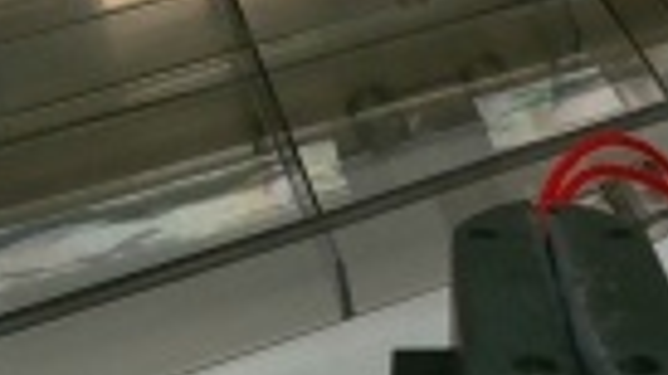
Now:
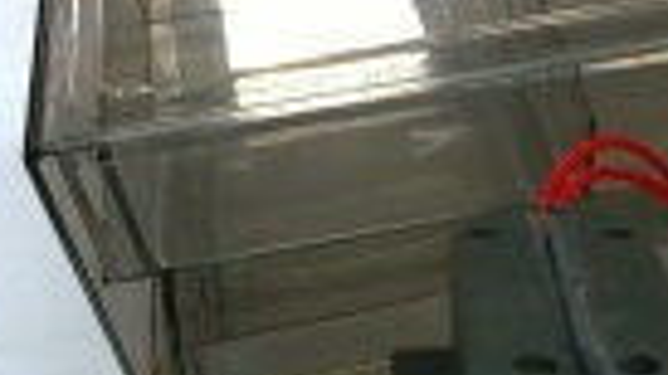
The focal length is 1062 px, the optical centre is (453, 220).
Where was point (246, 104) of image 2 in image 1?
out of view
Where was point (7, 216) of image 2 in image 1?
out of view
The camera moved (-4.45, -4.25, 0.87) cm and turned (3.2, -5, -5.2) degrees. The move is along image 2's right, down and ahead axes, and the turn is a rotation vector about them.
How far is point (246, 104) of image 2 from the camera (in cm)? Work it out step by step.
In image 1: out of view, so can't triangulate
Estimated depth ~ 14.7 cm
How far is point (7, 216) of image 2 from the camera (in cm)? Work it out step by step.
In image 1: out of view, so can't triangulate
Estimated depth ~ 27.8 cm
